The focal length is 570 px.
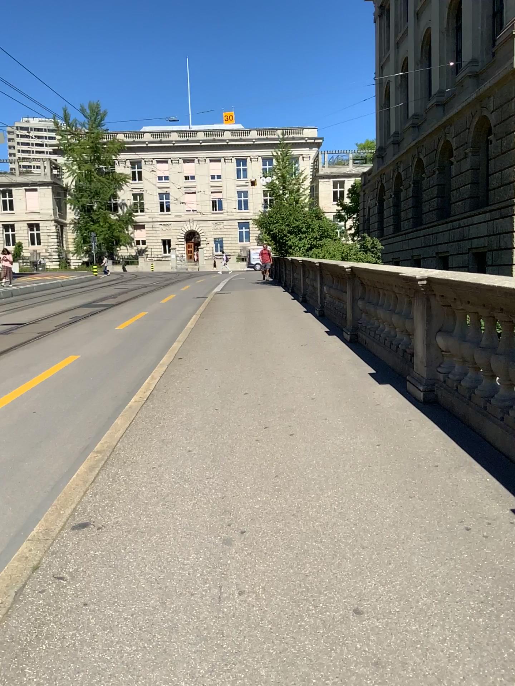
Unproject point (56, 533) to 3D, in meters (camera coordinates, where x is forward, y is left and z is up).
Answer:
(2.87, 1.01, -0.97)

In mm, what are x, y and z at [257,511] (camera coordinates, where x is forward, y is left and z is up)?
(2994, 6, -895)

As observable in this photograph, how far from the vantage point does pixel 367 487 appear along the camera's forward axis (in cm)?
315

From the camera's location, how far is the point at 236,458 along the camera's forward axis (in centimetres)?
363

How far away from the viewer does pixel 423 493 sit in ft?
9.97

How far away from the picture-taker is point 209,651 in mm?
1977

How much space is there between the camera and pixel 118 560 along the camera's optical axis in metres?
2.59

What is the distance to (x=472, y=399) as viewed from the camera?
3977 mm

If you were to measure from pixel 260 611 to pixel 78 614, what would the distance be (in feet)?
2.34

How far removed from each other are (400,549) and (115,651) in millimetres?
1249

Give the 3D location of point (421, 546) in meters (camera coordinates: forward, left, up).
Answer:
(2.53, -0.72, -0.91)

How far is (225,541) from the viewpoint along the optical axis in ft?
8.87

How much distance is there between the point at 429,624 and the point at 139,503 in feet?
5.43

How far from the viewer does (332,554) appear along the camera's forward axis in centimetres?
252

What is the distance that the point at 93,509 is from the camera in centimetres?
307
